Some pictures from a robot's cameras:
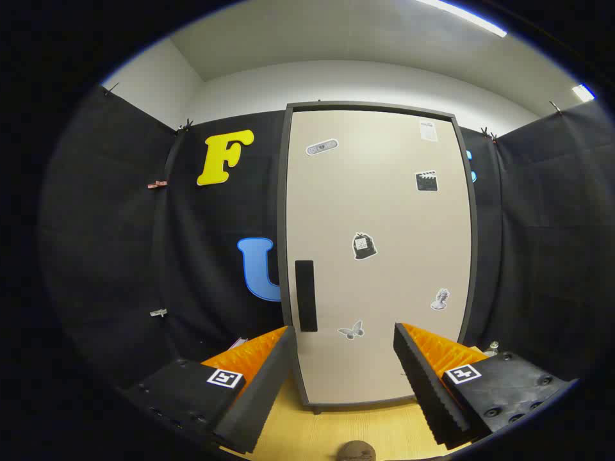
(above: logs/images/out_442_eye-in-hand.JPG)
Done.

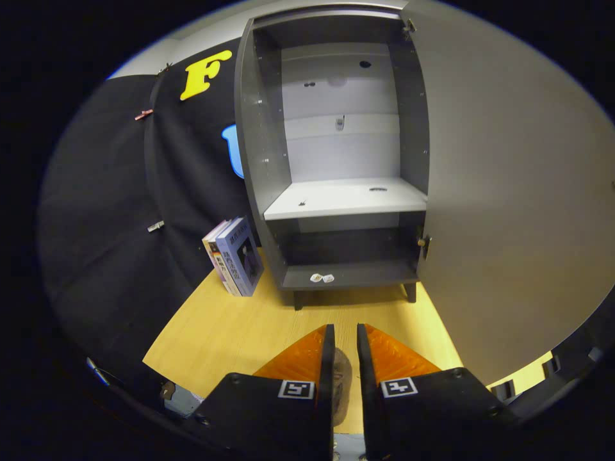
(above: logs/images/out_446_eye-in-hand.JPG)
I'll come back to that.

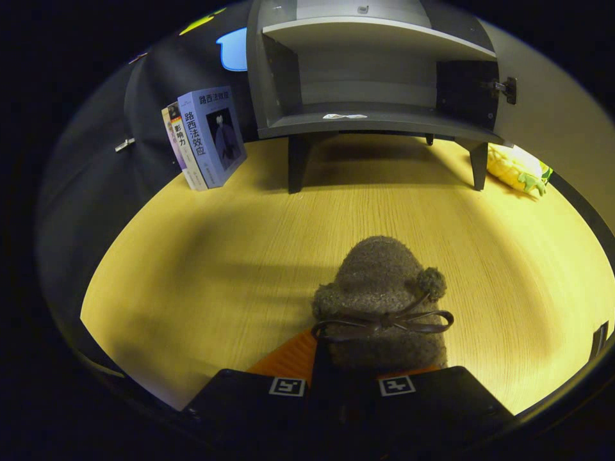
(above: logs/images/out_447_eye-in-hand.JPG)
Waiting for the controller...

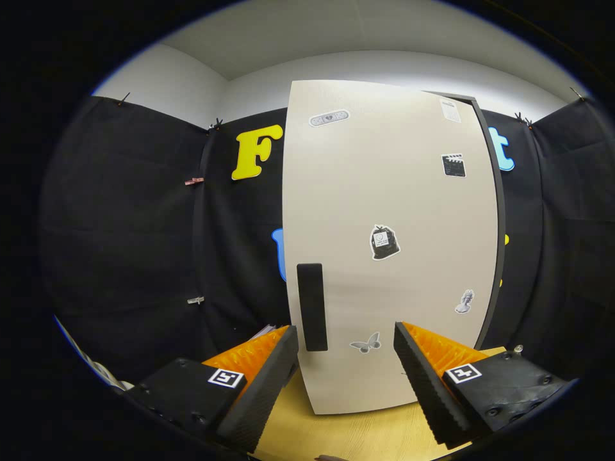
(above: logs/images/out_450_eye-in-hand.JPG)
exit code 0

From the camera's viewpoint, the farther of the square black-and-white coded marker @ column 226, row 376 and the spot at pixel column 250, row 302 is the spot at pixel column 250, row 302.
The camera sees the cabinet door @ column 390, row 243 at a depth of 248 mm.
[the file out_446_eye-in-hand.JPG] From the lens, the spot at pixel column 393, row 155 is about 555 mm away.
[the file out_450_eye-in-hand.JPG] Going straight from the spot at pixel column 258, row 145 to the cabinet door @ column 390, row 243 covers 876 mm.
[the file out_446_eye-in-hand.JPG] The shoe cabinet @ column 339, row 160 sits 592 mm from the camera.
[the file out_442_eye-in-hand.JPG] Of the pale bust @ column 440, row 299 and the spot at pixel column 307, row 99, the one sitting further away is the spot at pixel column 307, row 99.
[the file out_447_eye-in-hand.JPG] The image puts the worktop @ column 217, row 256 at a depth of 241 mm.
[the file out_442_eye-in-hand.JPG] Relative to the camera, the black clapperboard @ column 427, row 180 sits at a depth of 343 mm.
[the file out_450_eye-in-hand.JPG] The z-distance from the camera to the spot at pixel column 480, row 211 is 235 mm.
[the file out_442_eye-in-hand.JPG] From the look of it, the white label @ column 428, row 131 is 345 mm from the camera.
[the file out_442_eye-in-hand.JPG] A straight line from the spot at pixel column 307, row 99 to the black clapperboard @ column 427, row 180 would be 924 mm long.
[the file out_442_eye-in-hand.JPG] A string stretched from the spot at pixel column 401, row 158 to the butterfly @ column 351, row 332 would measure 401 mm.
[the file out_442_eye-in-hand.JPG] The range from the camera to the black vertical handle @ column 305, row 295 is 371 mm.
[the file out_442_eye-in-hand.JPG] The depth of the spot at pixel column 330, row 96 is 899 mm.
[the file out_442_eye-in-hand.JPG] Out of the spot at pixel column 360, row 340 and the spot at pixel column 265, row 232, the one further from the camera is the spot at pixel column 265, row 232.
